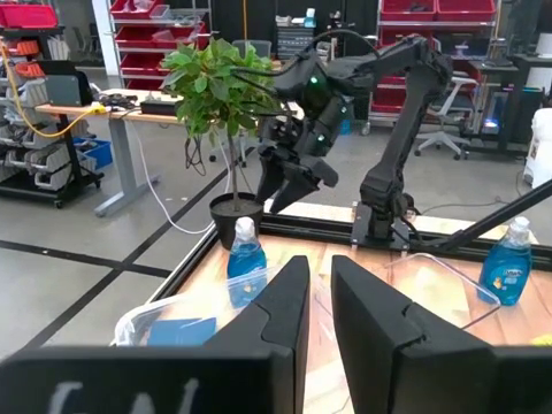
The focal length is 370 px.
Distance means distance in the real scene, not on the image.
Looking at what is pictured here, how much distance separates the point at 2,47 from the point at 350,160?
114.55 inches

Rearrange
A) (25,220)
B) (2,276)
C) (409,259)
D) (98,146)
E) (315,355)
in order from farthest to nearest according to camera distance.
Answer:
(98,146) > (25,220) > (2,276) > (409,259) > (315,355)

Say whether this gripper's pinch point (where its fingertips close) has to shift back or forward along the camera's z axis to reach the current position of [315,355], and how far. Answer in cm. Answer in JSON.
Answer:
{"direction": "forward", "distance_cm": 45.0}

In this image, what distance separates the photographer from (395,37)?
4.121 metres

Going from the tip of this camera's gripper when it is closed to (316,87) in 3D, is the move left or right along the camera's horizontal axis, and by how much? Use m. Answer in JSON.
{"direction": "right", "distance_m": 0.046}

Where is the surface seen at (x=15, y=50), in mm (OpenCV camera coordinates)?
(-1655, -999, 2414)

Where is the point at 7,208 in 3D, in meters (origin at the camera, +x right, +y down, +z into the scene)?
(-2.064, 0.014, 2.912)

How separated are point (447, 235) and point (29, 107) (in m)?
2.742

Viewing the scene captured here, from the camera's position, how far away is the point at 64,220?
8.979ft

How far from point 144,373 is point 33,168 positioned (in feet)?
10.768

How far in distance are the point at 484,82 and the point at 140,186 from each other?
334.3cm

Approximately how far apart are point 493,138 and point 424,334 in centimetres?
429.8

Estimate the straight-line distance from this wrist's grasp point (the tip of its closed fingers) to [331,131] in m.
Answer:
0.497

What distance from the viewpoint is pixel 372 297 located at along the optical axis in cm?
7.7

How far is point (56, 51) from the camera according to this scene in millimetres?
2588

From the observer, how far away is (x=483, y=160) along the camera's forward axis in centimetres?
369.0

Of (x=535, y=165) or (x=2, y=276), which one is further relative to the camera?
(x=535, y=165)

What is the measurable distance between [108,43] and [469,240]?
224.35 inches

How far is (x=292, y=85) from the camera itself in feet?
1.738

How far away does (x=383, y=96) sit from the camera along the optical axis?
14.680 ft

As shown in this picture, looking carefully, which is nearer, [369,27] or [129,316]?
[129,316]

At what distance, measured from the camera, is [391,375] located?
0.061m

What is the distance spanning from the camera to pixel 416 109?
73.3cm

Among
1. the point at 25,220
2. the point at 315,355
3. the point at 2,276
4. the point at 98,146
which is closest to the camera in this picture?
the point at 315,355

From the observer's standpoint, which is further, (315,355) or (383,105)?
(383,105)

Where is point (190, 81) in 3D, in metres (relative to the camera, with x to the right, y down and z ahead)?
(-0.143, -0.211, 0.631)

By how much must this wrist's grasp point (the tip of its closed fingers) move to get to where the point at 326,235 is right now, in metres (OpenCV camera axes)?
(0.101, 0.044, 0.735)
